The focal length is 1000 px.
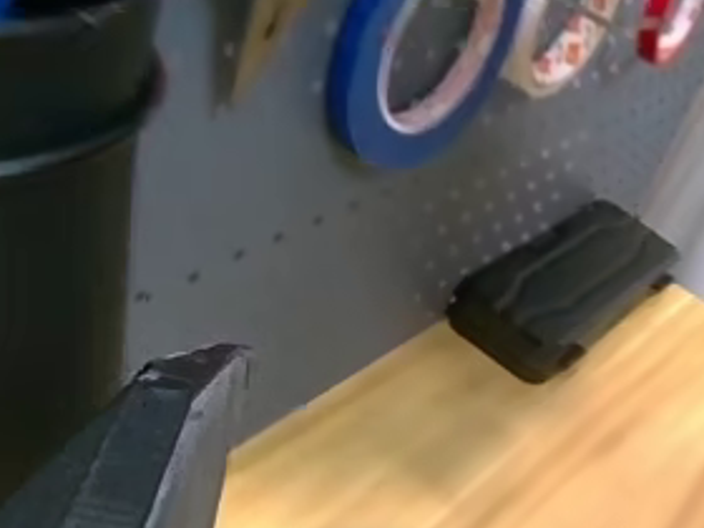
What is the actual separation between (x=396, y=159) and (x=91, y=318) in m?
0.264

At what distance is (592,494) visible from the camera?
558 millimetres

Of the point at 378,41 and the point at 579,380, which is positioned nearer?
the point at 378,41

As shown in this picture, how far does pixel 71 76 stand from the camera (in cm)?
15.0

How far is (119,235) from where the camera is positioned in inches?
7.00

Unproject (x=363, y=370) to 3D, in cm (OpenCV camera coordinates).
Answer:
(0.6, 6.5, 59.3)

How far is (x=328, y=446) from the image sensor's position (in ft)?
1.805

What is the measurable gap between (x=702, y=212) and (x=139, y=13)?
1003 mm

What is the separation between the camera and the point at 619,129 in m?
0.701

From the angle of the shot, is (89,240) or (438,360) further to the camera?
(438,360)

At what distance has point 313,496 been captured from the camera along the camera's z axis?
519mm

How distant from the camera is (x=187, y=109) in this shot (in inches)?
13.38

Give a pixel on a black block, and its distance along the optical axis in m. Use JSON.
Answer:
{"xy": [556, 282], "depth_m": 0.663}

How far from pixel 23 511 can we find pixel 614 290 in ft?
2.031

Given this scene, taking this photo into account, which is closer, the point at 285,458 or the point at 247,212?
the point at 247,212

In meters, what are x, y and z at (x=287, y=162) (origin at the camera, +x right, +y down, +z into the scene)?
(-0.025, -0.038, 0.398)

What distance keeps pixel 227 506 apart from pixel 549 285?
270mm

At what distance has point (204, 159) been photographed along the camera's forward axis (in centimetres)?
35.9
